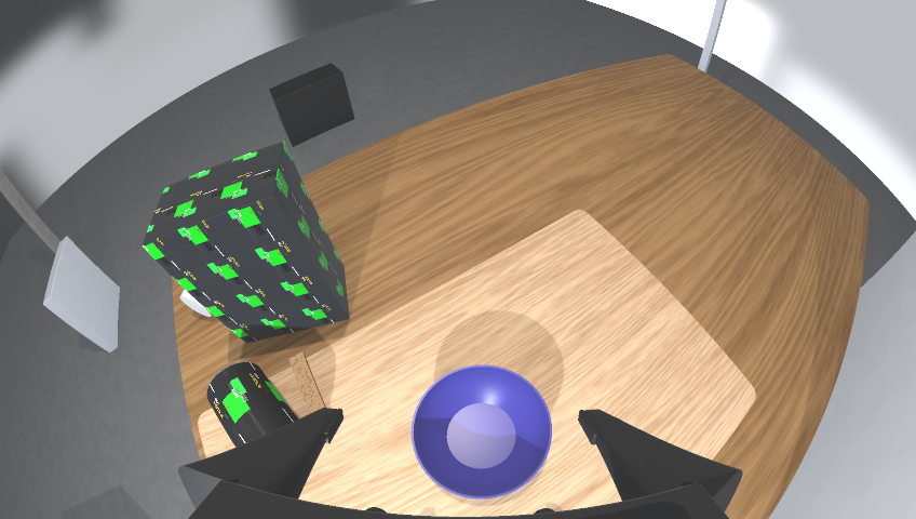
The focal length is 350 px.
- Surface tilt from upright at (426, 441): 36°
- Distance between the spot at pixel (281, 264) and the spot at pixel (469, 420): 236 mm
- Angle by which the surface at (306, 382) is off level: 1°
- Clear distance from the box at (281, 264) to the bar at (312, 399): 31 mm
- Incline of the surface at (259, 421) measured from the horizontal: 21°
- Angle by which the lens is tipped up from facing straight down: 36°
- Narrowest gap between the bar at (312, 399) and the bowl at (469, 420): 106 mm
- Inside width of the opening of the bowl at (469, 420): 122 mm
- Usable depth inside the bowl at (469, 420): 38 mm
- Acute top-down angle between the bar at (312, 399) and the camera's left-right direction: 58°
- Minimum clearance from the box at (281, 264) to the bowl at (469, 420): 141 mm
